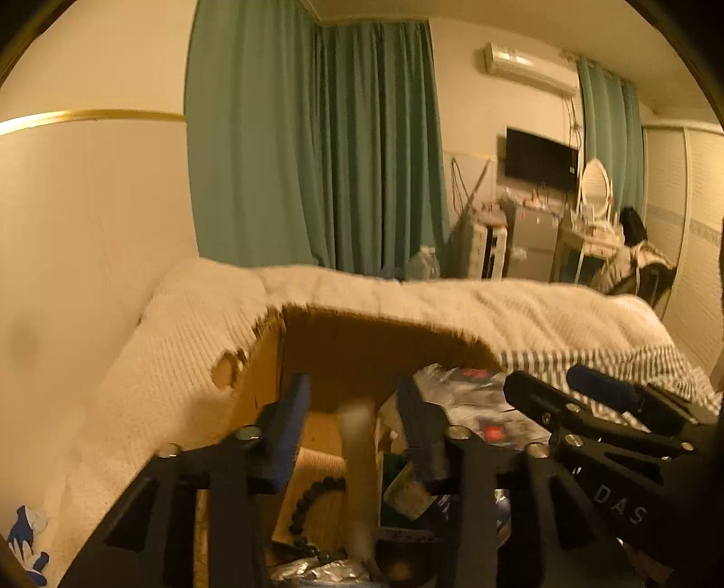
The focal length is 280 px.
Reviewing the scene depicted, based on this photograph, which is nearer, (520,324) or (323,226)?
(520,324)

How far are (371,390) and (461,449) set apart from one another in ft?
0.796

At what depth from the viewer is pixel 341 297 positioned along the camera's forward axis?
1.707ft

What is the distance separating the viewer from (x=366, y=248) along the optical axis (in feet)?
7.629

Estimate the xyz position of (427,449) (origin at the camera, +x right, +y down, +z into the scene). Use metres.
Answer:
(0.023, 0.042, 0.073)

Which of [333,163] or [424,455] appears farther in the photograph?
[333,163]

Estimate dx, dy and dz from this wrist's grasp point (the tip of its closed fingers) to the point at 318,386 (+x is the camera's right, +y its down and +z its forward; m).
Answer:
(-0.037, 0.051, 0.172)

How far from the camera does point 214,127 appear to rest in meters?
0.729

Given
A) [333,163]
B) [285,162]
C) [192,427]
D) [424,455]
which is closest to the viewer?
[424,455]

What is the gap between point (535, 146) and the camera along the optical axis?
1588 mm

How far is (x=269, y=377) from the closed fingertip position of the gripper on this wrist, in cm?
13.3

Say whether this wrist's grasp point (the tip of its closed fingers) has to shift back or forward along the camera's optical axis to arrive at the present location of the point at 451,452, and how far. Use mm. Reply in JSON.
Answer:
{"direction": "back", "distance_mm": 60}

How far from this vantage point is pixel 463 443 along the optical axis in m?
0.070

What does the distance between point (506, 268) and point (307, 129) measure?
5.597 feet

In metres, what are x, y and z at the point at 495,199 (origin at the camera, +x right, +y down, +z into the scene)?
(1.172, -0.901, 1.917)

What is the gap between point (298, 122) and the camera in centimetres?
150.4

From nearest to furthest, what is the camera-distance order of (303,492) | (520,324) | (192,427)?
(303,492), (192,427), (520,324)

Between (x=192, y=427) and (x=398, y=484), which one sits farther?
(x=192, y=427)

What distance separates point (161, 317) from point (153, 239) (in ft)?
0.766

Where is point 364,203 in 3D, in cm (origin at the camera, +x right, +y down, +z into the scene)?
(10.3, -87.0, 216.7)

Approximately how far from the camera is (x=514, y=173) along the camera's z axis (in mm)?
1757

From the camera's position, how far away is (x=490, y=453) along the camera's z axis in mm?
66

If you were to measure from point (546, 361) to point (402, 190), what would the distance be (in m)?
2.017

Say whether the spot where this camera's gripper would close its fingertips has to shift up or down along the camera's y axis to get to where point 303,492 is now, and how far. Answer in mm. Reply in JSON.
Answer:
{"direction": "down", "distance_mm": 124}

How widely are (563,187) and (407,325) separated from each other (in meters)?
2.477

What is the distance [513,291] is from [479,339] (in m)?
0.329

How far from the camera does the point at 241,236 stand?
1.062m
